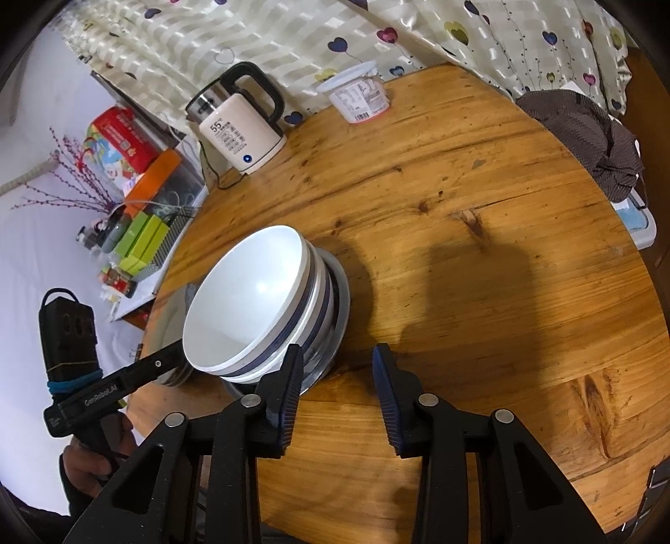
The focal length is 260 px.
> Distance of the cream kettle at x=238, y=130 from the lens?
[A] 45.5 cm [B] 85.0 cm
[A] 45.5 cm
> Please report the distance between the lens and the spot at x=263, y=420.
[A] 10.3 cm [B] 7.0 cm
[B] 7.0 cm
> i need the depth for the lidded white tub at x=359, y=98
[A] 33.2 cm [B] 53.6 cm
[A] 33.2 cm
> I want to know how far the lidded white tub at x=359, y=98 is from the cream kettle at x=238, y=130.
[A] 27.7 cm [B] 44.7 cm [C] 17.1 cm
[A] 27.7 cm
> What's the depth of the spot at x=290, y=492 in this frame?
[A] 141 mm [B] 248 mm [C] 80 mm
[A] 141 mm
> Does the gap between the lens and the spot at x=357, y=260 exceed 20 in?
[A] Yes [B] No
[B] No
